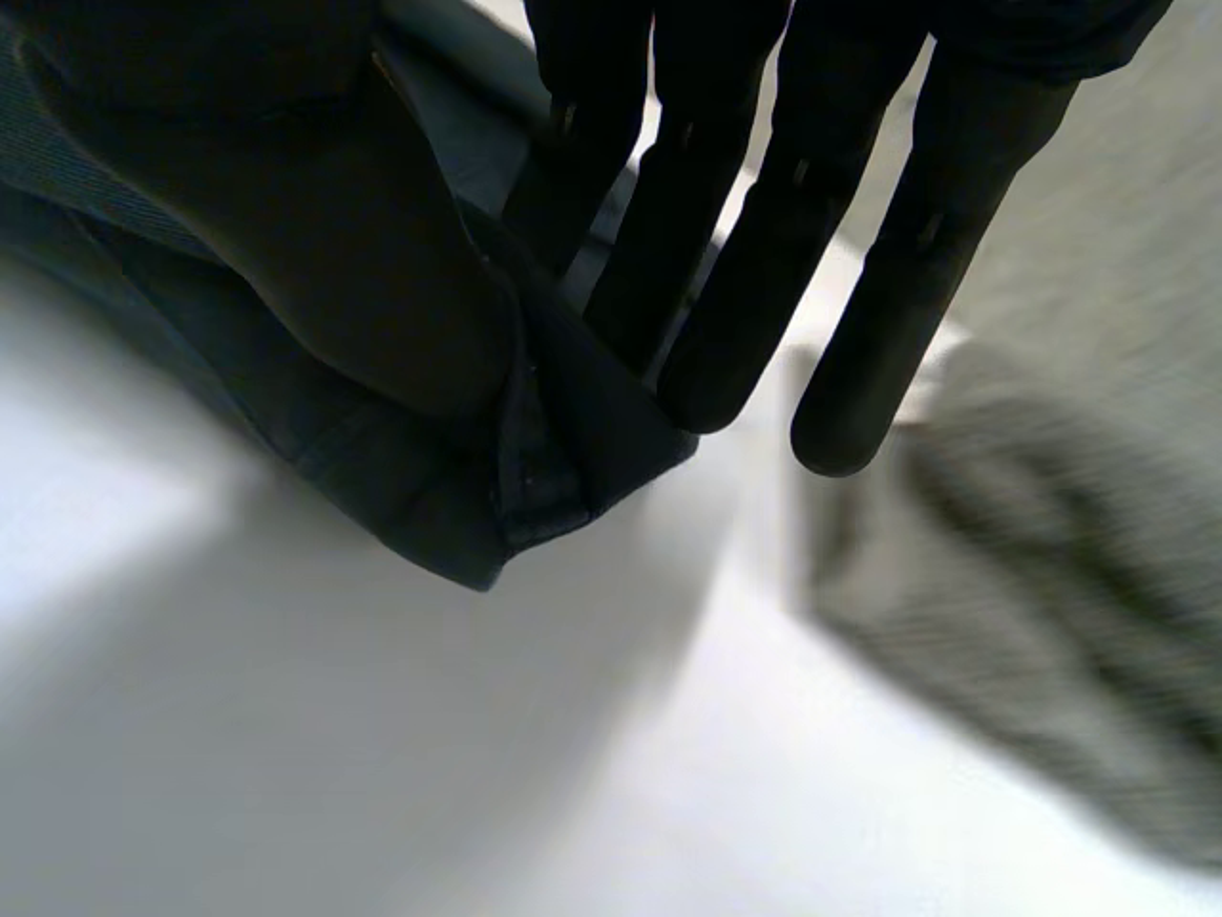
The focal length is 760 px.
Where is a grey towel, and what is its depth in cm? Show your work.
Position in the image: (1020, 558)
Endpoints: (977, 727), (1164, 445)
Span in pixels = √((1164 − 977)² + (727 − 445)²) = 338 px
Actual span ≈ 9.9 cm
Depth = focal length × actual span ÷ span in pixels = 760 × 9.9 ÷ 338 = 22.3 cm
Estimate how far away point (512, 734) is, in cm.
14.6
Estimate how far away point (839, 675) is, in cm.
21.0
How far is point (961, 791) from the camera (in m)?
0.204
